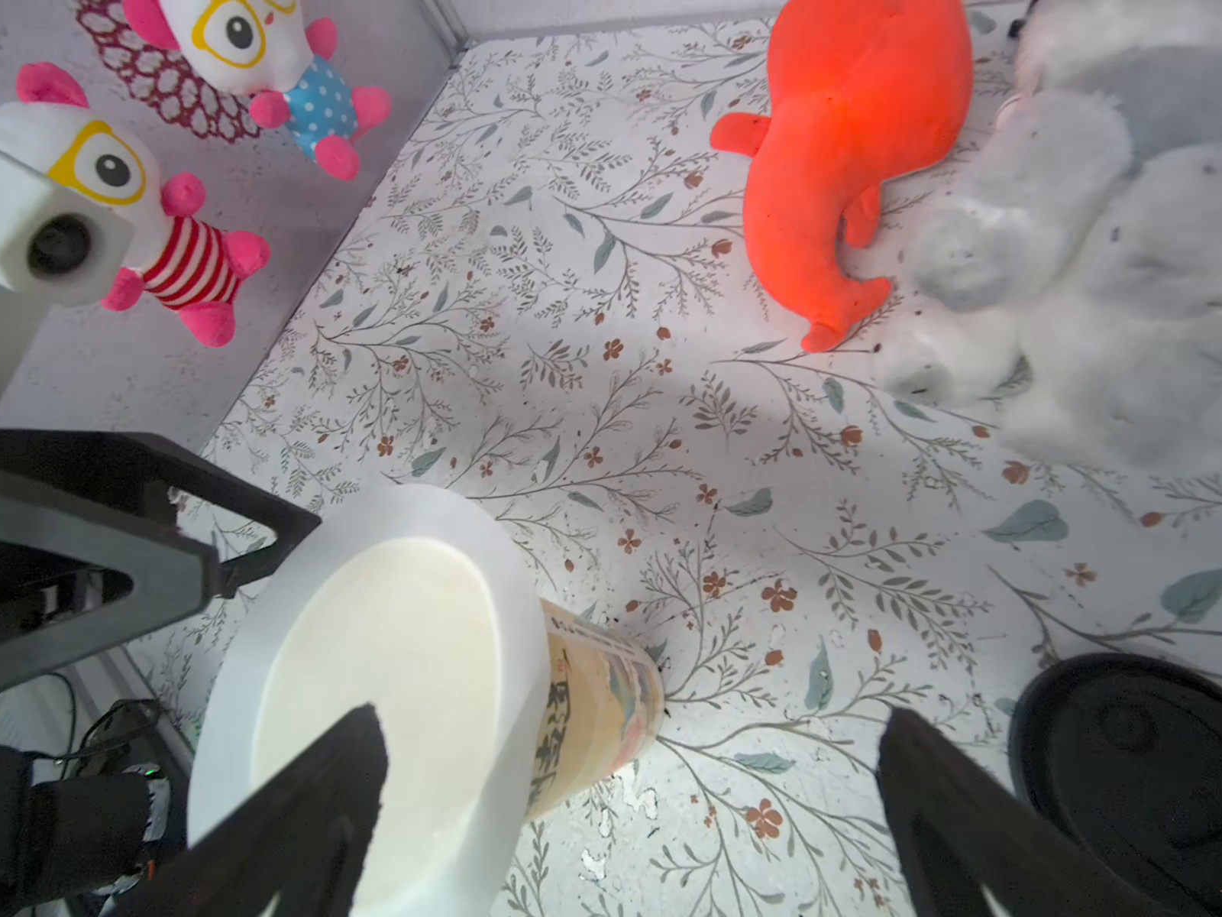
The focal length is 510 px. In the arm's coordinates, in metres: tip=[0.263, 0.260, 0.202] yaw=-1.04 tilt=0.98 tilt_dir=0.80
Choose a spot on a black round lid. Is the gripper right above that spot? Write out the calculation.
Black round lid: at (1151, 766)
Where the gripper would land: (780, 734)
Gap right in the picture ≈ 0.143 m
Gap up in the picture ≈ -0.010 m
Picture right, in the arm's axes = (cos(yaw), sin(yaw)) = (cos(-1.04), sin(-1.04)) = (0.506, -0.862)
Picture up, in the arm's axes = (-sin(yaw), cos(yaw)) = (0.862, 0.506)
Move = gap right × picture right + gap up × picture up = 0.143 × (0.506, -0.862) + (-0.010) × (0.862, 0.506) = (0.064, -0.128) m
New position = tip + move = (0.263, 0.260) + (0.064, -0.128) = (0.327, 0.132) m
Distance to move = √(0.064² + (-0.128)²) = 0.143 m
Lined up (within 0.02 m)? 0.143 ≥ 0.02, so no
